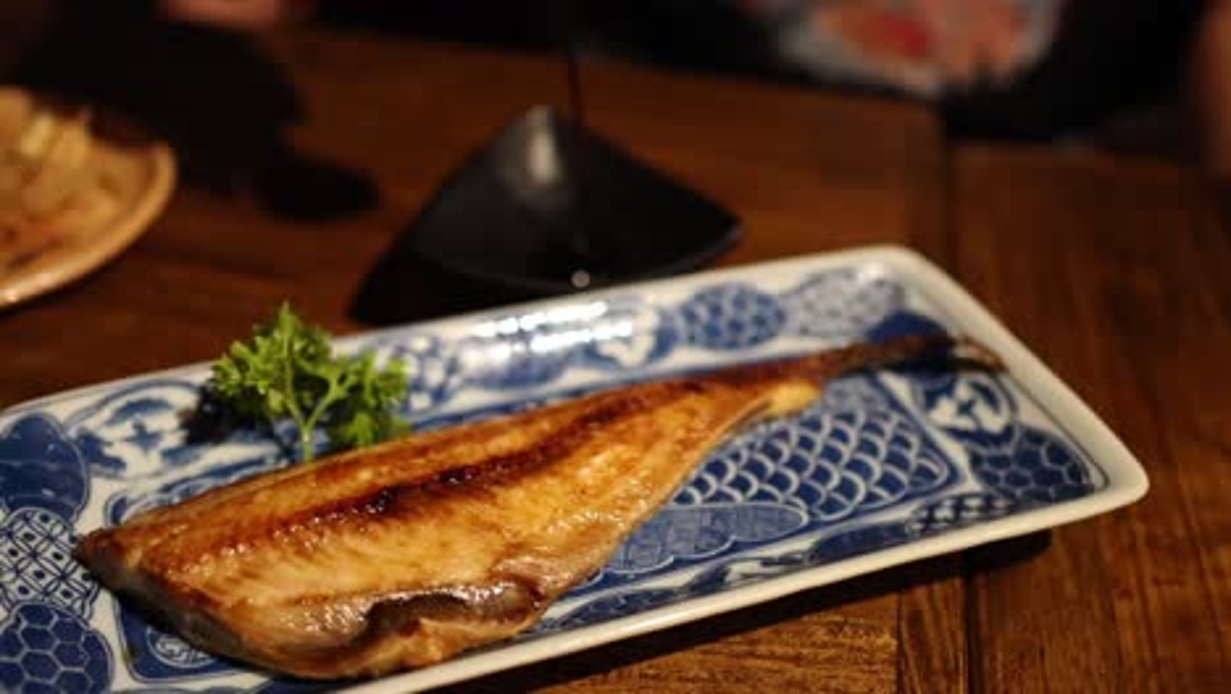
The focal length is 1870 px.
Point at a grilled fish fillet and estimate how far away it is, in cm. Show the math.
Position in the image: (440, 519)
Edge pixels: (156, 613), (953, 345)
Size in the image = sqrt((953 - 156)**2 + (613 - 345)**2) = 841 px
Actual size ~ 21.7 cm
Depth = focal length * actual size / size in the image = 1870 * 21.7 / 841 = 48.3 cm
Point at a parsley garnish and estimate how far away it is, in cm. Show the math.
Position in the image: (309, 385)
Edge pixels: (219, 358), (406, 424)
Size in the image = sqrt((406 - 219)**2 + (424 - 358)**2) = 198 px
Actual size ~ 5.6 cm
Depth = focal length * actual size / size in the image = 1870 * 5.6 / 198 = 52.9 cm
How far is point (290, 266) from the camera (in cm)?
63.1
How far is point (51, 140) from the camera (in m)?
0.646
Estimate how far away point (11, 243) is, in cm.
60.2
